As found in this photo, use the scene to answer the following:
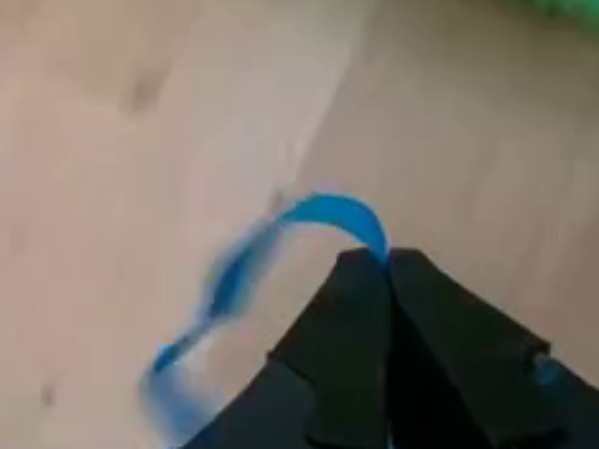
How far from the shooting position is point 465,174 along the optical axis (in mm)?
221

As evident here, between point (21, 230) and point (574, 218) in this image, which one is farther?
point (21, 230)

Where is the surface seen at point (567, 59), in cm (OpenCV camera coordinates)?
(7.2, -4.4, 21.8)

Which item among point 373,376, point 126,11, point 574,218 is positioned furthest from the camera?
point 126,11

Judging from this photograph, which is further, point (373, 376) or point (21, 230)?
point (21, 230)

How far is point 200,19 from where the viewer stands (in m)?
0.235

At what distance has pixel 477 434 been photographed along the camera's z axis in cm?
6.5

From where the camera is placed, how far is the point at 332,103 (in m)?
0.228

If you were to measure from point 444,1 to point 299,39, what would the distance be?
4.2 cm

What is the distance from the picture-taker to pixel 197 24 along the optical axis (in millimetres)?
235

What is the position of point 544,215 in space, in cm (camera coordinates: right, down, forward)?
(6.4, -0.3, 21.8)

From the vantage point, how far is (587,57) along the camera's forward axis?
0.714 feet

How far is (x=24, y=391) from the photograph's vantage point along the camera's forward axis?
0.238 m

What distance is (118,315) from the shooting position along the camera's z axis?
235 mm

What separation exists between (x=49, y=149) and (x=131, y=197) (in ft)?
0.096

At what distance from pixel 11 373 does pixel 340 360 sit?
7.38 inches

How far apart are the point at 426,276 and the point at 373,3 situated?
0.146 meters

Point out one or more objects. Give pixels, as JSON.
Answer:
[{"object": "blue band", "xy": [347, 213]}]
